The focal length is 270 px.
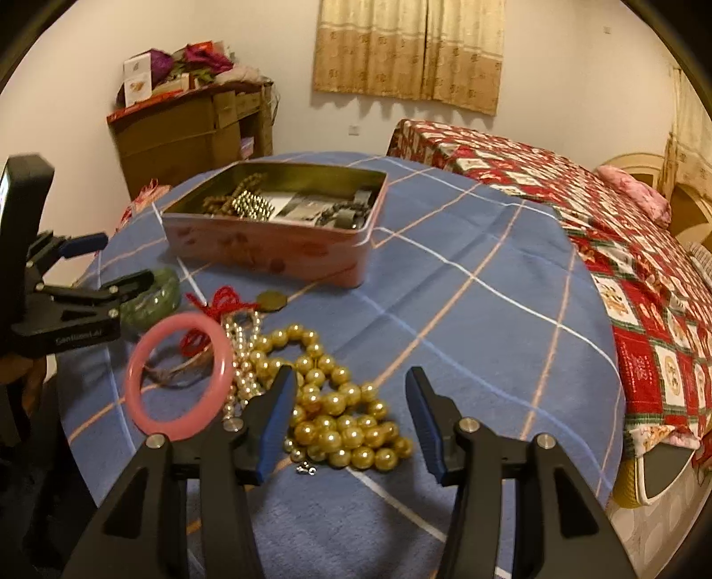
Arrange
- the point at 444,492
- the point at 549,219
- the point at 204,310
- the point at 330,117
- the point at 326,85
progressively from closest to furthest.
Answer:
the point at 444,492 → the point at 204,310 → the point at 549,219 → the point at 326,85 → the point at 330,117

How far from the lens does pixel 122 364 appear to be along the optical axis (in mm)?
137

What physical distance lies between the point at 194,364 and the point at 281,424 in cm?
8.1

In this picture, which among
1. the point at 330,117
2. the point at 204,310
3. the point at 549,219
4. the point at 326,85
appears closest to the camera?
the point at 204,310

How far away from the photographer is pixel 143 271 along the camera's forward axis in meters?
0.167

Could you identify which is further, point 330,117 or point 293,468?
point 330,117

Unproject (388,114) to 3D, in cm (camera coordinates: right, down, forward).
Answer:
(33.2, -153.1, 180.4)

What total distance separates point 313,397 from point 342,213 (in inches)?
7.08

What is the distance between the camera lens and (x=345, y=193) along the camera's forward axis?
1.006 feet

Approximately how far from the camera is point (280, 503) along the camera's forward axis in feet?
0.310

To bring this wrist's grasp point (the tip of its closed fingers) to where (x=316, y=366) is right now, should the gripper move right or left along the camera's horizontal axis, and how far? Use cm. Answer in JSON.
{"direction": "left", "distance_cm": 1.9}

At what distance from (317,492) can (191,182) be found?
450mm

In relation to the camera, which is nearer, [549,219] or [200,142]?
[549,219]

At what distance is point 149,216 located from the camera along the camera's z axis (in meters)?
0.278

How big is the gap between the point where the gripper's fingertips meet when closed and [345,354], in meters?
0.035

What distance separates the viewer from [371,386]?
136 millimetres

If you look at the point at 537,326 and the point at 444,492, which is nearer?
the point at 444,492

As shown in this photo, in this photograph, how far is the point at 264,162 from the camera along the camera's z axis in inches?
11.59

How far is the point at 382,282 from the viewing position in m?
0.213

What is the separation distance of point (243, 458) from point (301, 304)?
13.6 cm

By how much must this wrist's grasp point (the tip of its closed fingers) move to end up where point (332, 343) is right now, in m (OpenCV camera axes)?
(-0.011, -0.011, 0.040)

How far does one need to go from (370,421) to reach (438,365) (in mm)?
61

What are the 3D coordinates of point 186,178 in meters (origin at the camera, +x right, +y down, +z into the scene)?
(-0.753, -0.585, 1.015)

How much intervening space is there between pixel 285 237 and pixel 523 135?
9.051ft

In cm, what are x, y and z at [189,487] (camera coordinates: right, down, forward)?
(-7.6, 8.9, 9.3)

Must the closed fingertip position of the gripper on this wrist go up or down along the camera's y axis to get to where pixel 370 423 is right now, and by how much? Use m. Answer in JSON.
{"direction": "down", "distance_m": 0.021}

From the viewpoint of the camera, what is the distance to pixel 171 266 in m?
0.220
